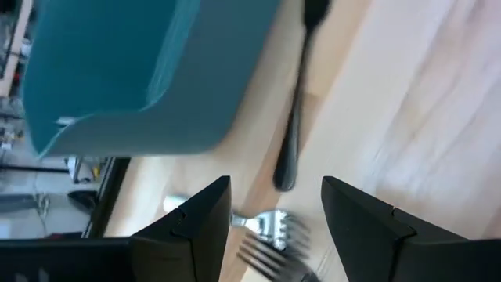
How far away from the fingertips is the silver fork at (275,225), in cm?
approx. 7.5 cm
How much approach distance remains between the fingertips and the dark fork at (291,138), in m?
approx. 0.072 m
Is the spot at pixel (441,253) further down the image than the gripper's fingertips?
yes
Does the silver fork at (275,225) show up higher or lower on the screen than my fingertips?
lower
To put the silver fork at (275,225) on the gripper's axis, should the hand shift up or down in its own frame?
down
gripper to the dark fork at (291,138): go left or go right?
right
